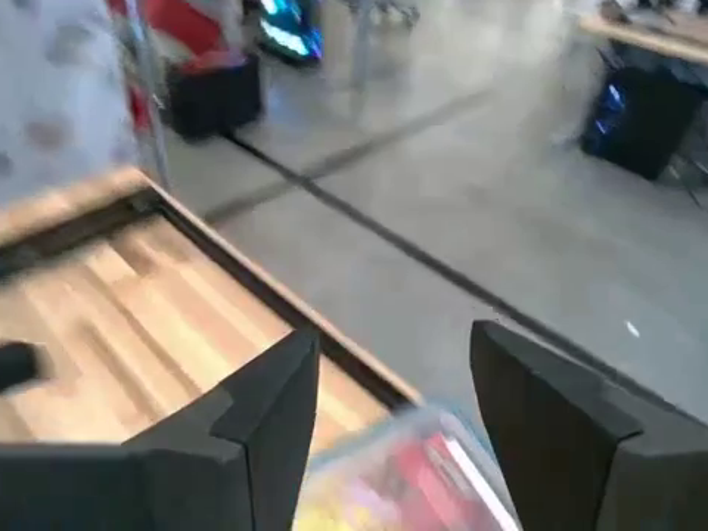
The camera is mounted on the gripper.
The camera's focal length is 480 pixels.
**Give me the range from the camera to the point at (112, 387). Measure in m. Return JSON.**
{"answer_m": 0.56}

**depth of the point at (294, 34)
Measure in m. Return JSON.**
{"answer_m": 3.57}

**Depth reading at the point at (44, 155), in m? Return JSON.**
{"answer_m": 1.16}

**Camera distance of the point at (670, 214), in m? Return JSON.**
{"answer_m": 2.32}

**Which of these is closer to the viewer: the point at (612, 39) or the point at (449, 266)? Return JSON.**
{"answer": "point at (449, 266)"}

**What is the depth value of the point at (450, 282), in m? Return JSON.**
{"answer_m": 1.93}

